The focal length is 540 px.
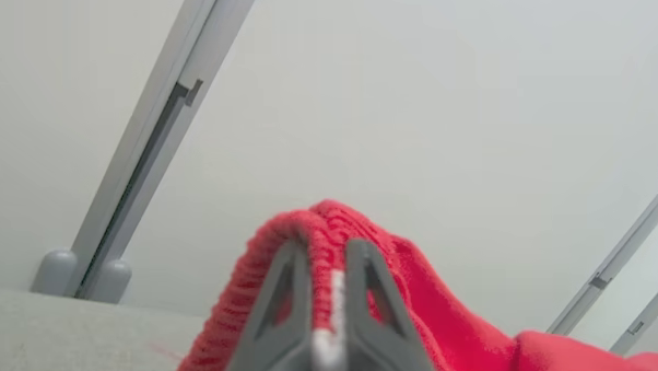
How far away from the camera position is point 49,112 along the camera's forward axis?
573 millimetres

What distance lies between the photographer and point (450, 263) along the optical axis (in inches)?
38.64

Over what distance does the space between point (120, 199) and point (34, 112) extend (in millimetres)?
146

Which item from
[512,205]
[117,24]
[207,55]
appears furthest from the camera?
[512,205]

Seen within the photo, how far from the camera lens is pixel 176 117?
641mm

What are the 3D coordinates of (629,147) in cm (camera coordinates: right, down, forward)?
(59.6, -7.6, 105.1)

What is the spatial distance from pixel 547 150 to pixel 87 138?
74.3cm

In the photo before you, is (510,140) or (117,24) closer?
(117,24)

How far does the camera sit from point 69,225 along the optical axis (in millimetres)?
638

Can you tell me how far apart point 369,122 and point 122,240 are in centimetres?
36.6

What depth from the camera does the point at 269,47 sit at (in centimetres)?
64.9

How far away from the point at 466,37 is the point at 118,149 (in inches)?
19.13

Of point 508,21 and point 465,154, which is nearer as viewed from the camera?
point 508,21

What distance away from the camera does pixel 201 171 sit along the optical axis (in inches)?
26.90

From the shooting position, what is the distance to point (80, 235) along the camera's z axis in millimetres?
651

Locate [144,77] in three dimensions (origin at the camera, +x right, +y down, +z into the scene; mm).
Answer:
(-204, -119, 602)

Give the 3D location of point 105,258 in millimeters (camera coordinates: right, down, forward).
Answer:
(-286, 95, 683)

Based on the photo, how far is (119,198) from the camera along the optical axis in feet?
2.161

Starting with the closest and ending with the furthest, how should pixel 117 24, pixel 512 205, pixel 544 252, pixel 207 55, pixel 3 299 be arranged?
pixel 3 299 → pixel 117 24 → pixel 207 55 → pixel 512 205 → pixel 544 252

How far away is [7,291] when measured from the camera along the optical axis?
37.3 cm

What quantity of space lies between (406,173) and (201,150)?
0.322m

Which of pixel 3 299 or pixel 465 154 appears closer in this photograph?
pixel 3 299

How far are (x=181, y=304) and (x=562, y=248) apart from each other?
79.9 centimetres
